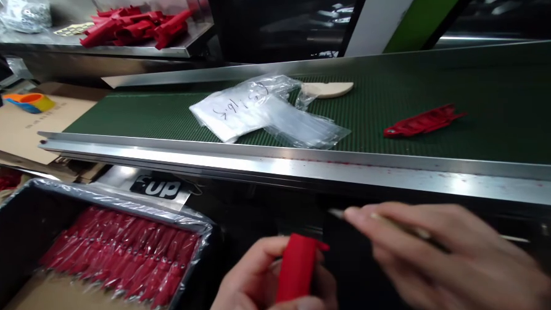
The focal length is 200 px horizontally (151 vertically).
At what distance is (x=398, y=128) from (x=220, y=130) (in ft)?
0.979

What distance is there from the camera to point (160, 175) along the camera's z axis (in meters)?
0.605

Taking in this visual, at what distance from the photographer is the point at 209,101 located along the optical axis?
1.434ft

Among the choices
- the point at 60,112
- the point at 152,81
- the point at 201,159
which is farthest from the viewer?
the point at 60,112

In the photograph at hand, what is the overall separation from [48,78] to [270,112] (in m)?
1.363

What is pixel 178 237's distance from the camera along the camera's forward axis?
0.499 metres

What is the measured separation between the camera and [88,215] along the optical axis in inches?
20.82

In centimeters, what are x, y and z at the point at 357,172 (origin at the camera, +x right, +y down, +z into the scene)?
(11.3, 3.2, 29.5)

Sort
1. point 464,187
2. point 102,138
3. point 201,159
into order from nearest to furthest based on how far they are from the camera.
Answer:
point 464,187 → point 201,159 → point 102,138

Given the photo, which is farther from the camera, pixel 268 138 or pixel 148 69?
pixel 148 69

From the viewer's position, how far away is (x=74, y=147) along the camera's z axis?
0.421 metres

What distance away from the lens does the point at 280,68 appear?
493 mm

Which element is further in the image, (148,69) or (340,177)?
(148,69)

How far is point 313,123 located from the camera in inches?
14.58

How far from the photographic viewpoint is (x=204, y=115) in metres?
0.410

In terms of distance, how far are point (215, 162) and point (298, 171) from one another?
0.470 ft

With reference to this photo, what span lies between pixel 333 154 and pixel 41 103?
1.079 metres

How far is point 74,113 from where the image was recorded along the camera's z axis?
2.113ft

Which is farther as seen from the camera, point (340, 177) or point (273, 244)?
point (340, 177)

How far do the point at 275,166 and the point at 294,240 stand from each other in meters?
0.193

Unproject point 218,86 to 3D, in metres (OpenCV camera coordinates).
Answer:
(-0.153, -0.242, 0.514)

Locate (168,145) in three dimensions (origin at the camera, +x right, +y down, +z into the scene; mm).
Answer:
(-209, -25, 358)

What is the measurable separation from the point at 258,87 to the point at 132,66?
23.01 inches
